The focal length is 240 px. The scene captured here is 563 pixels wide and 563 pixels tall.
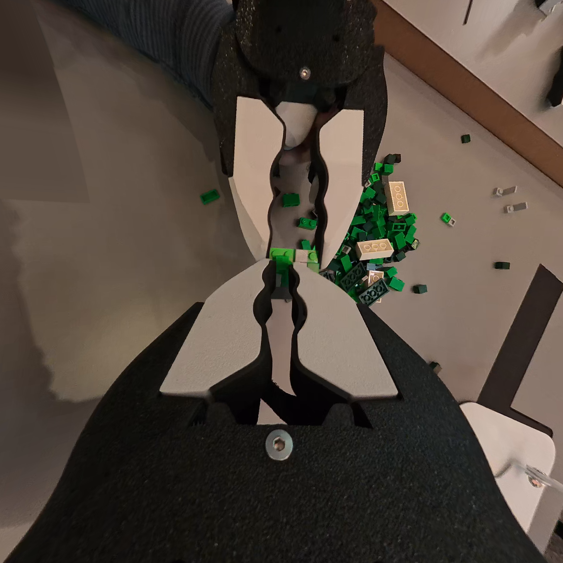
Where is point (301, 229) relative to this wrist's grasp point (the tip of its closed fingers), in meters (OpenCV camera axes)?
(0.020, -0.043, 0.095)

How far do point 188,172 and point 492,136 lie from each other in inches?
13.39

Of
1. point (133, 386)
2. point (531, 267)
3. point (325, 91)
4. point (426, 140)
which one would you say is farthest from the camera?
point (531, 267)

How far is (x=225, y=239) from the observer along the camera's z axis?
0.740ft

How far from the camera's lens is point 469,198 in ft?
0.885

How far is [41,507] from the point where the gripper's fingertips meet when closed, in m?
0.297

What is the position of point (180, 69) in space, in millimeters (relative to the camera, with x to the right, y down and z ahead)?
(-79, -165, 184)

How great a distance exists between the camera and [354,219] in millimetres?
231

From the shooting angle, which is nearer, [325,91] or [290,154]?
[325,91]

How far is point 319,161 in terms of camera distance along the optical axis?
0.139 metres

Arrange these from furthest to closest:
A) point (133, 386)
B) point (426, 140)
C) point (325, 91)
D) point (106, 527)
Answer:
point (426, 140)
point (325, 91)
point (133, 386)
point (106, 527)

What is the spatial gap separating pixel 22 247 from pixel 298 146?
24.2 cm

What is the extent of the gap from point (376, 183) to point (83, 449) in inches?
11.00

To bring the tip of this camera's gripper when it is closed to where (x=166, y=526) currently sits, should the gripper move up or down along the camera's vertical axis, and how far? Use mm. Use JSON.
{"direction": "down", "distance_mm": 50}

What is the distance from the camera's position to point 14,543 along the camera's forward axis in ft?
0.658

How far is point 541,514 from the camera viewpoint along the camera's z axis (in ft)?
0.979

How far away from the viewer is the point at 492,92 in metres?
0.237

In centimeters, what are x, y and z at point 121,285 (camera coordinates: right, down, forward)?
(-14.3, 0.4, 21.1)

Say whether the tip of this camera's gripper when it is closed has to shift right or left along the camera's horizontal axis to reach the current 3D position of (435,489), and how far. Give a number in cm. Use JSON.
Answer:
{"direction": "right", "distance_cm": 2.8}

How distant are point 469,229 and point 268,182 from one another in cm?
26.1

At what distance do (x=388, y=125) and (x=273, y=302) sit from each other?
0.223m

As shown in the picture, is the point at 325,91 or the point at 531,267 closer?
the point at 325,91

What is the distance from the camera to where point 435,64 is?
0.238 meters

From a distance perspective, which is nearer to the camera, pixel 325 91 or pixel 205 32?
pixel 325 91

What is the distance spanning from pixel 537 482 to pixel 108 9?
1.991ft

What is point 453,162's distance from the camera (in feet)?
0.870

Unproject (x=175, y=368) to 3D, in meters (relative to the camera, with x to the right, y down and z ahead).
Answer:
(-0.031, 0.025, 0.069)
